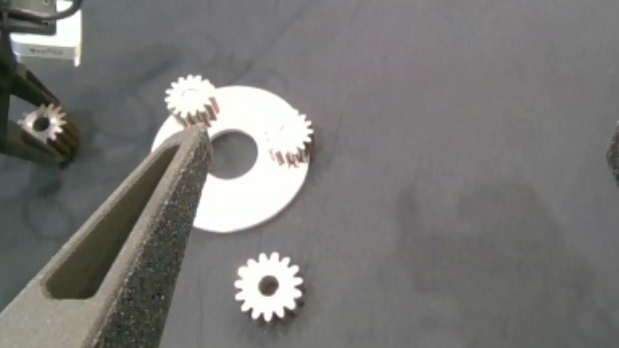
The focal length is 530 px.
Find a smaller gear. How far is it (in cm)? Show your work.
Location: (270, 284)
Edges: (269, 256), (269, 321)
Span in pixels = 321 - 256 = 65 px
True span ~ 5.0 cm
Distance from the camera = focal length * true span / span in pixels = 530 * 5.0 / 65 = 40.8 cm
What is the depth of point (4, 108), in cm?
38.9
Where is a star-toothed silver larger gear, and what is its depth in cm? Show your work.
Location: (49, 123)
Edges: (42, 142), (63, 110)
Span in pixels = sqrt((63 - 42)**2 + (142 - 110)**2) = 38 px
True span ~ 3.3 cm
Distance from the camera = focal length * true span / span in pixels = 530 * 3.3 / 38 = 46.0 cm
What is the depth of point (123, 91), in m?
0.496
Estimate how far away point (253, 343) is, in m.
0.401
